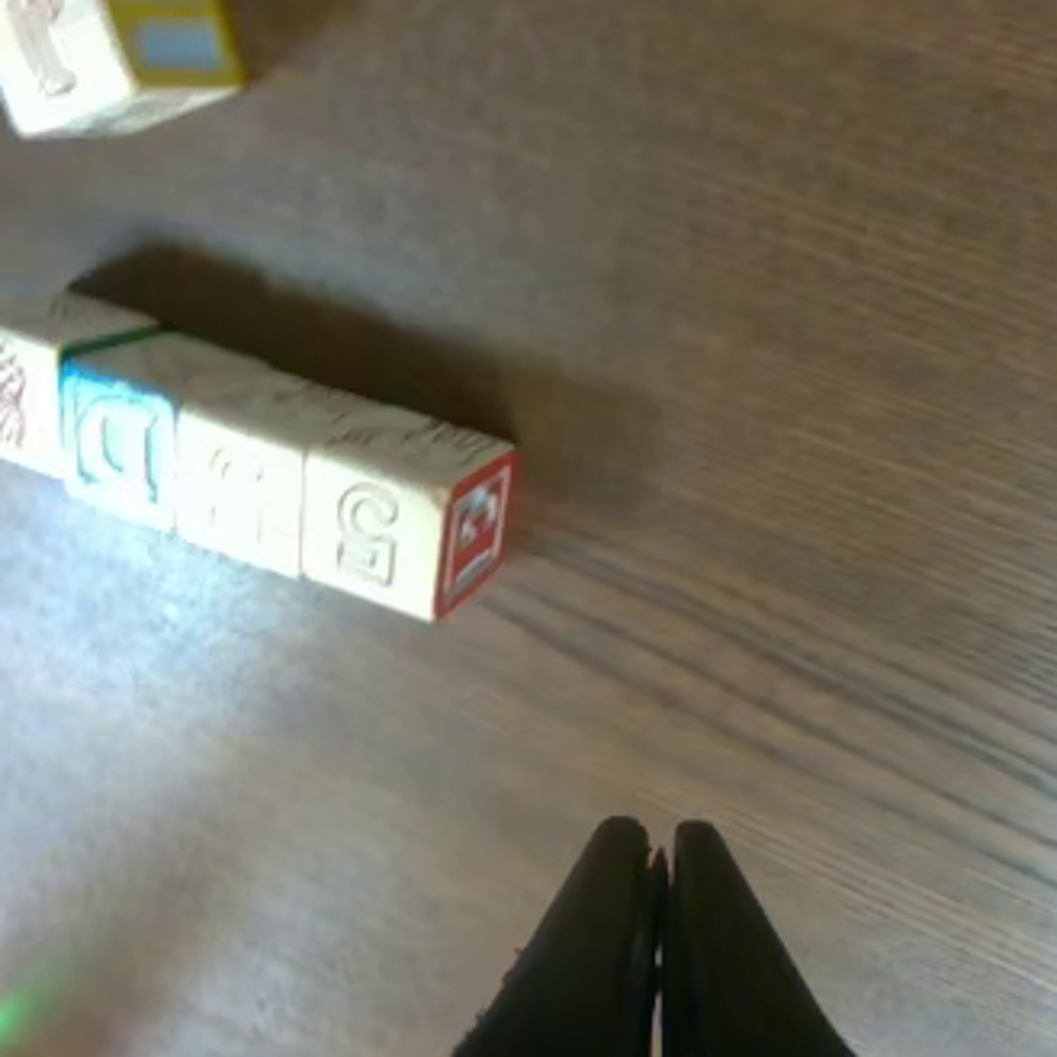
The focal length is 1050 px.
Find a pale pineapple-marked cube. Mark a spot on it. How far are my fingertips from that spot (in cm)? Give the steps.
Where the fingertips would meet: at (650, 871), depth: about 9.5 cm
Pale pineapple-marked cube: at (8, 345), depth: about 21.4 cm
Forward = object depth - fingertip depth = 21.4 - 9.5 = 11.9 cm
Right of the fingertips: about -13.3 cm
Down from the fingertips: about -6.4 cm
Straight-line distance = sqrt(forward^2 + right^2 + down^2) = sqrt(11.9^2 + (-13.3)^2 + (-6.4)^2) = 19.0 cm
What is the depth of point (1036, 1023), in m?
0.221
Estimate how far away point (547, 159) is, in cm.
19.3
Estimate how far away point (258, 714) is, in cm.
26.9
